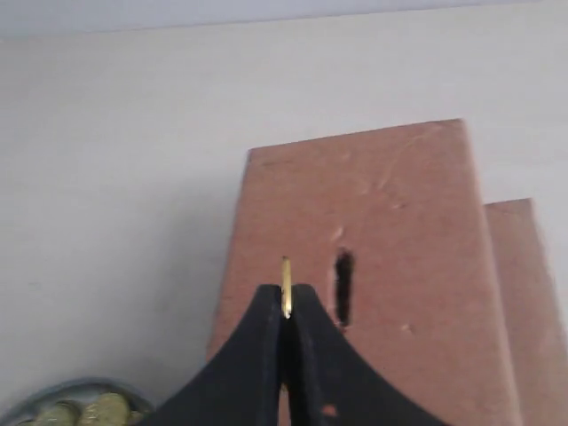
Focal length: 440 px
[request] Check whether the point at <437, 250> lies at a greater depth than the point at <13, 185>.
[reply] No
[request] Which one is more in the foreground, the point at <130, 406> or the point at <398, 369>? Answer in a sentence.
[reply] The point at <398, 369> is nearer the lens.
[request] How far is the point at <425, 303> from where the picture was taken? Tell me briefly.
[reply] Maybe 0.198 m.
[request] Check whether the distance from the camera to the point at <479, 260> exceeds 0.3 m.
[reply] No
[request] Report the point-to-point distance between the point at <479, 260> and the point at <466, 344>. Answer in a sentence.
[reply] I get 0.040 m.
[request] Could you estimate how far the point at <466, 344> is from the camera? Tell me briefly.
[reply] About 0.184 m.
